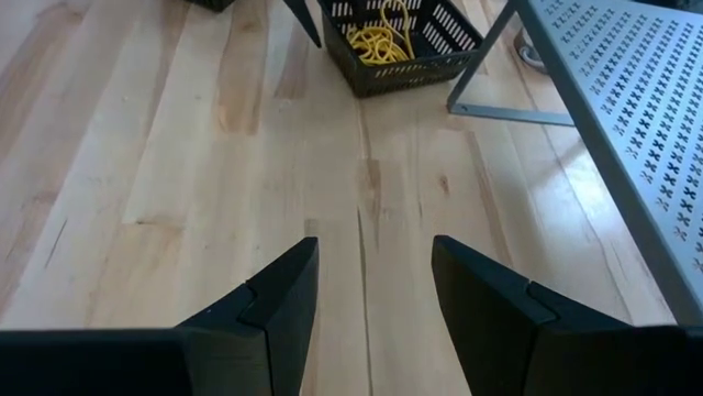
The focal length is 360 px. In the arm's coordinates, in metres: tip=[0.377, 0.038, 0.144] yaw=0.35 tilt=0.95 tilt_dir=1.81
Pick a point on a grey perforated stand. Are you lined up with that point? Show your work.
Grey perforated stand: at (618, 47)
Where the gripper would land if it went straight down: (331, 352)
Offset right in the image ≈ 0.185 m
Offset up in the image ≈ 0.180 m
Image right, in the arm's axes = (cos(yaw), sin(yaw)) = (cos(0.35), sin(0.35)) = (0.939, 0.343)
Image up, in the arm's axes = (-sin(yaw), cos(yaw)) = (-0.343, 0.939)
Move = offset right * image right + offset up * image up = 0.185 * (0.939, 0.343) + 0.180 * (-0.343, 0.939) = (0.112, 0.232) m
Goal = tip + move = (0.377, 0.038) + (0.112, 0.232) = (0.489, 0.270) m
Distance to move = sqrt(0.112^2 + 0.232^2) = 0.258 m
Lined up (within 0.02 m)? 0.258 >= 0.02, so no
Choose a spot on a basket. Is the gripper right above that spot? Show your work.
Basket: at (445, 39)
Where the gripper would land if it went straight down: (331, 352)
Offset right in the image ≈ 0.117 m
Offset up in the image ≈ 0.328 m
Image right, in the arm's axes = (cos(yaw), sin(yaw)) = (cos(0.35), sin(0.35)) = (0.939, 0.343)
Image up, in the arm's axes = (-sin(yaw), cos(yaw)) = (-0.343, 0.939)
Move = offset right * image right + offset up * image up = 0.117 * (0.939, 0.343) + 0.328 * (-0.343, 0.939) = (-0.003, 0.348) m
Goal = tip + move = (0.377, 0.038) + (-0.003, 0.348) = (0.374, 0.386) m
Distance to move = sqrt((-0.003)^2 + 0.348^2) = 0.348 m
Lined up (within 0.02 m)? 0.348 >= 0.02, so no
